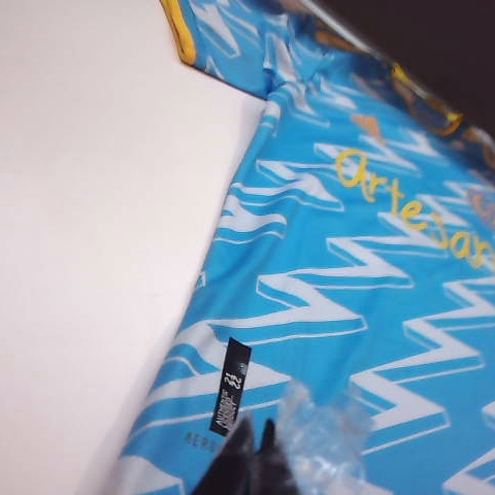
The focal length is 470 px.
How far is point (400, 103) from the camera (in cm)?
64.2
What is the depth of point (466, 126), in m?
0.746
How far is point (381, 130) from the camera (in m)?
0.557
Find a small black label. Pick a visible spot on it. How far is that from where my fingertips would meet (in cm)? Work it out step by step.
Where the fingertips would meet: at (257, 436), depth ≈ 9.5 cm
Small black label: at (231, 400), depth ≈ 24.8 cm
Forward = object depth - fingertip depth = 24.8 - 9.5 = 15.3 cm
Right of the fingertips ≈ -2.9 cm
Down from the fingertips ≈ 4.2 cm
Total distance = √(forward² + right² + down²) = √(15.3² + (-2.9)² + 4.2²) = 16.1 cm
